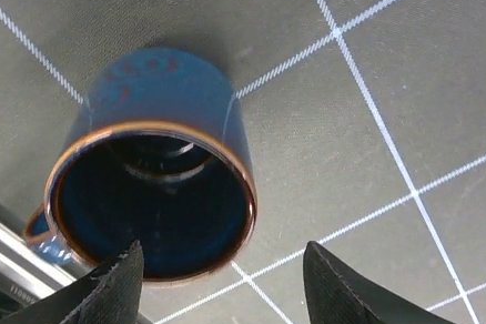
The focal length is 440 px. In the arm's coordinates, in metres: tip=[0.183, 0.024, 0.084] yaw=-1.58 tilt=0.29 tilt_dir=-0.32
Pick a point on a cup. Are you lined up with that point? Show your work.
Cup: pixel (153, 169)
Spot straight below the gripper: (221, 247)
Offset right in the picture ≈ -0.025 m
Offset up in the picture ≈ 0.000 m
Picture right, in the arm's axes = (cos(yaw), sin(yaw)) = (cos(-1.58), sin(-1.58)) = (-0.009, -1.000)
Picture up, in the arm's axes = (-sin(yaw), cos(yaw)) = (1.000, -0.009)
Move = offset right × picture right + offset up × picture up = -0.025 × (-0.009, -1.000) + 0.000 × (1.000, -0.009) = (0.000, 0.025) m
Goal = tip + move = (0.183, 0.024) + (0.000, 0.025) = (0.183, 0.049) m
Length of the move = √(0.000² + 0.025²) = 0.025 m
Lined up (within 0.02 m)? 0.025 ≥ 0.02, so no
